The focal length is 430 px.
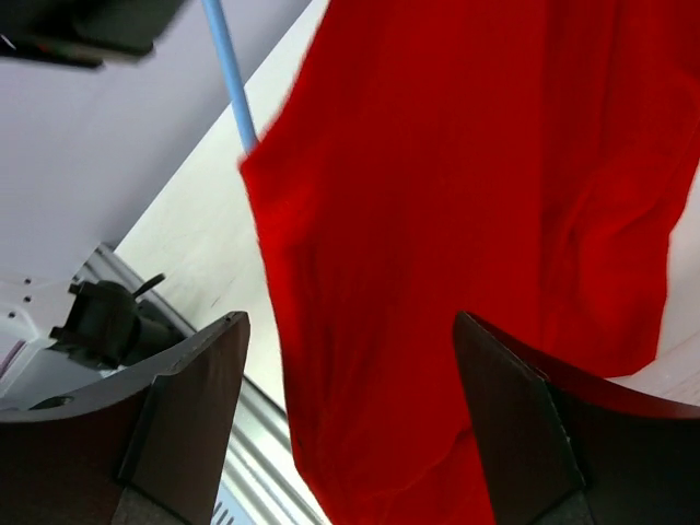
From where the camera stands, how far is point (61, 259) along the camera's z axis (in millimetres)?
713

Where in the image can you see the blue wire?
[228, 66]

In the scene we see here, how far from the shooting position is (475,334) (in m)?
0.127

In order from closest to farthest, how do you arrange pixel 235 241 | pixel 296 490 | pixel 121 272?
1. pixel 296 490
2. pixel 235 241
3. pixel 121 272

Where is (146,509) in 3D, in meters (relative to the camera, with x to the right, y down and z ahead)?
(-0.039, 0.045, 0.079)

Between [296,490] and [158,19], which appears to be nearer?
[158,19]

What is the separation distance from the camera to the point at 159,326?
53.1 cm

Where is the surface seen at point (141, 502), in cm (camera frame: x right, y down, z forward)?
(-3.9, 4.3, 7.7)

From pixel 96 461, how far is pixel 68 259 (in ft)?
2.616

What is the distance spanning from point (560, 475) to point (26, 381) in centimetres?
84.3

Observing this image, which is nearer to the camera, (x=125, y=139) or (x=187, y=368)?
(x=187, y=368)

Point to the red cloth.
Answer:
(470, 219)

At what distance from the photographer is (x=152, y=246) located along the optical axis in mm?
680

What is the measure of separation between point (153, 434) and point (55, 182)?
73.9 cm

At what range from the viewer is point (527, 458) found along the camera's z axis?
8.9 cm

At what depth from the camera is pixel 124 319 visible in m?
0.467

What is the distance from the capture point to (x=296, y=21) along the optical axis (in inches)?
31.25

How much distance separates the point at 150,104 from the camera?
0.713 metres

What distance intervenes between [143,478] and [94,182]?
756 millimetres
